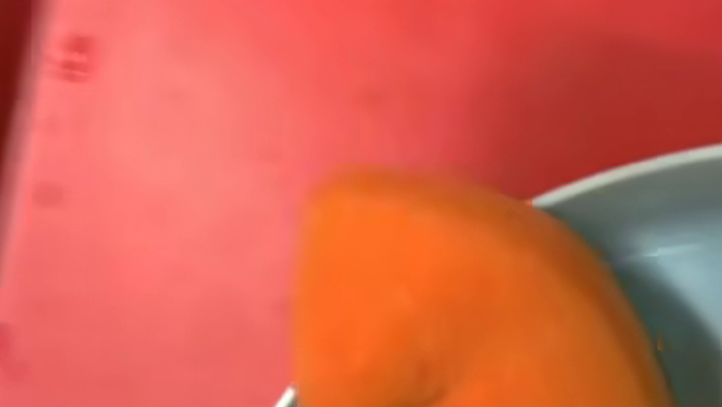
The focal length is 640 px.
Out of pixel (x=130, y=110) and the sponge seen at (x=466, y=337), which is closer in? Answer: the sponge seen at (x=466, y=337)
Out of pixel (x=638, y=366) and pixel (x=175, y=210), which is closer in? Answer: pixel (x=638, y=366)
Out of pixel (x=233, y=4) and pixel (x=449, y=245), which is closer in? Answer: pixel (x=449, y=245)
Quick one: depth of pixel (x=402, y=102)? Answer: approximately 11.2 cm
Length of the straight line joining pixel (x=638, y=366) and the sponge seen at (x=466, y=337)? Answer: approximately 2.1 cm
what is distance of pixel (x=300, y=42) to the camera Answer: approximately 11.8 cm
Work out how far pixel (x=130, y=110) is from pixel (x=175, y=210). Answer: approximately 2.2 cm
